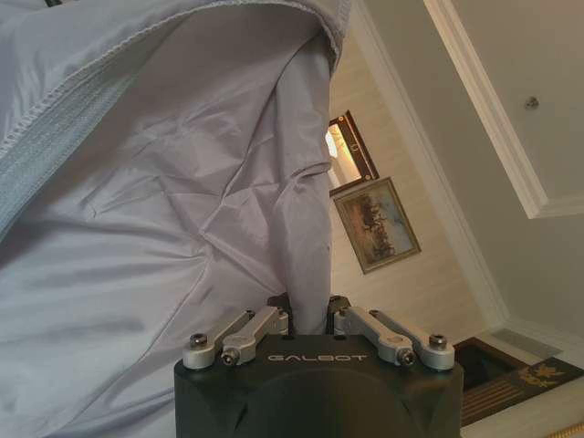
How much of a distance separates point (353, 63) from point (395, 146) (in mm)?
992

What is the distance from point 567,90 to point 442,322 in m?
2.326

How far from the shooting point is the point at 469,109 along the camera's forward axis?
2.788m

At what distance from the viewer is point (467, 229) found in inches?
140.73

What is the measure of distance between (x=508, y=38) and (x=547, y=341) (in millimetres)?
2308

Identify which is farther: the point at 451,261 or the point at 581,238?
the point at 451,261

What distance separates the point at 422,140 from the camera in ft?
12.043

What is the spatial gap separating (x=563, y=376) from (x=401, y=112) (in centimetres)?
263.8

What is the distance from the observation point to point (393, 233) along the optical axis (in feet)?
11.821

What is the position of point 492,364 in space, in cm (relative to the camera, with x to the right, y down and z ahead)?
(177.0, 123.8, 305.5)

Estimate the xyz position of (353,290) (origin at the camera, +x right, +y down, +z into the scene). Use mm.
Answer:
(661, 693, 3580)

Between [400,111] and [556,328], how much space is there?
7.880 ft

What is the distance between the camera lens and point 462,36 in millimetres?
2642

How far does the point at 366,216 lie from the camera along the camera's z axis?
362.0 centimetres

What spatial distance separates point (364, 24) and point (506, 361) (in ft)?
11.441

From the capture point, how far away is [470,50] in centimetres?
262.2

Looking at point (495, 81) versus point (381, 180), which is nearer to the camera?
point (495, 81)

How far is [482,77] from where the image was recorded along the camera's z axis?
2608mm

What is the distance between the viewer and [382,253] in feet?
11.792

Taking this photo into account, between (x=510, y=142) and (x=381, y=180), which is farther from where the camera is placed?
(x=381, y=180)

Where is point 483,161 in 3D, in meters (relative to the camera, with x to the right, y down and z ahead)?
(1.596, -0.495, 2.892)
